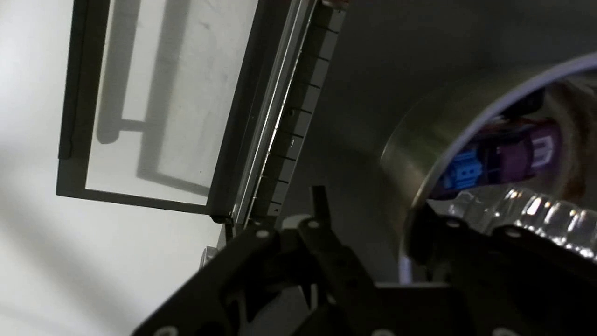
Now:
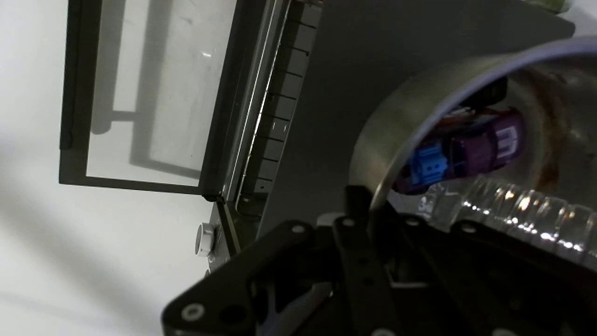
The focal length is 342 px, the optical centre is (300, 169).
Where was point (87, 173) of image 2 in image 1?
[87, 186]
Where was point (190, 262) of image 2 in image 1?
hidden
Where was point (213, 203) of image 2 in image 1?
[222, 225]
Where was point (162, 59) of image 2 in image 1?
[175, 66]
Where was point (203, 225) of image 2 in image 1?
[208, 249]
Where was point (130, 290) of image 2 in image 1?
[130, 311]
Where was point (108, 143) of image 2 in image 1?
[115, 154]
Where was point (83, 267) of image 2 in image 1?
[83, 283]
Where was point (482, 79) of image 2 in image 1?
moved
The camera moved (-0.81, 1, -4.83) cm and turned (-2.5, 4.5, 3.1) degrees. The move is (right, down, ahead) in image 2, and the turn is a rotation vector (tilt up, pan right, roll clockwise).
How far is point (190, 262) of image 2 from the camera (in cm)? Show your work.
Match in image 1: hidden, so can't triangulate
Depth ~ 52.3 cm
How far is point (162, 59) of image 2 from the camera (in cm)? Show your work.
Match in image 1: (175, 66)
Lens distortion: small
Without the rotation = (175, 66) rotated by (2.5, -4.5, -3.1) degrees = (135, 54)
Parallax in x = 135 - 162 = -27 px
Pixels from centre = 135 - 300 = -165 px
Depth = (focal length * move right - pixels from centre * move ahead) / parallax = (342 * (-0.81) - (-165) * (-4.83)) / (-27) = (-277.02 - 796.95) / (-27) = -1073.97 / (-27) = 39.8 cm
